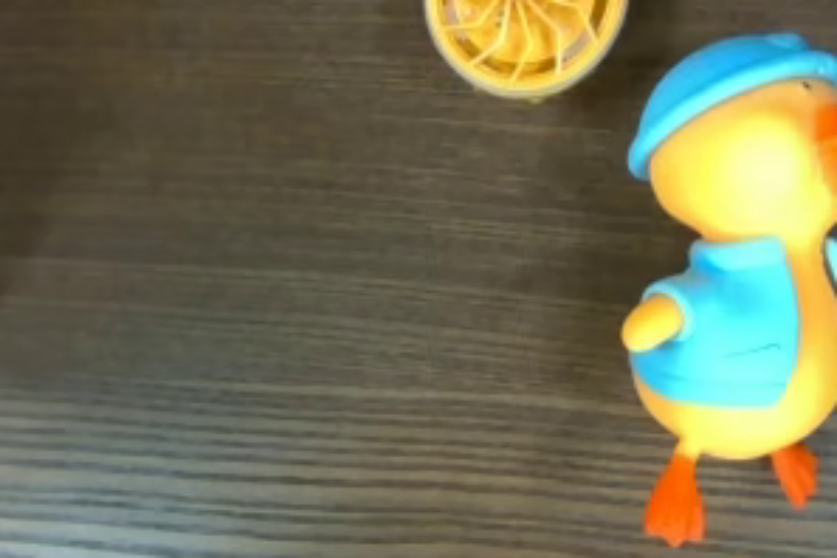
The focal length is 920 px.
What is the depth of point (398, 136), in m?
0.266
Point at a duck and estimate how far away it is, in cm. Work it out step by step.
Position in the image: (753, 153)
Endpoints: (742, 461), (762, 36)
Size in pixels = √((762 − 742)² + (461 − 36)²) = 425 px
True size ≈ 10.1 cm
Distance from the camera = focal length × true size ÷ size in pixels = 920 × 10.1 ÷ 425 = 21.9 cm
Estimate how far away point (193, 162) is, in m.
0.276
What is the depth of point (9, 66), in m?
0.281
